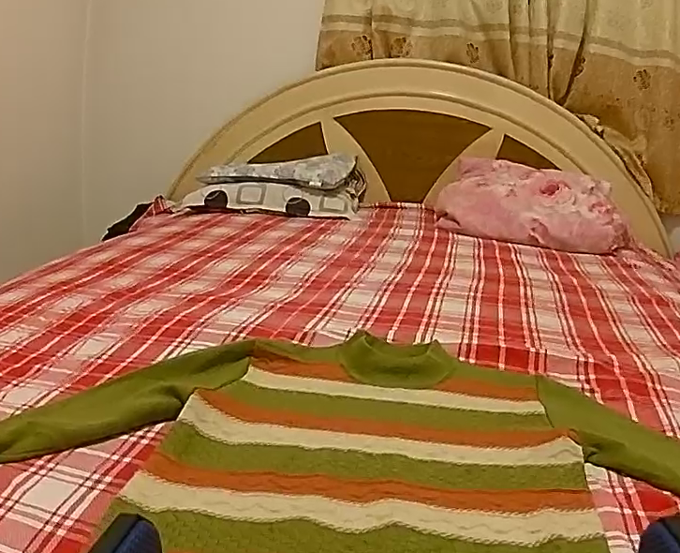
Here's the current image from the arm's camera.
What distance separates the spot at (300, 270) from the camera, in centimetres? The camera is 117.5 cm from the spot at (300, 270).
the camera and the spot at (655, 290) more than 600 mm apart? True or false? True.
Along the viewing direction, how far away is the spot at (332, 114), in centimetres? The camera is 206.1 cm from the spot at (332, 114).
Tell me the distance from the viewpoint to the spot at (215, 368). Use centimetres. The spot at (215, 368) sits about 68.9 cm away.
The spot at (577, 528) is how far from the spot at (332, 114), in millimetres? Around 1859 mm.
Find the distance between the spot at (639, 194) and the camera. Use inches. Around 72.4 in.
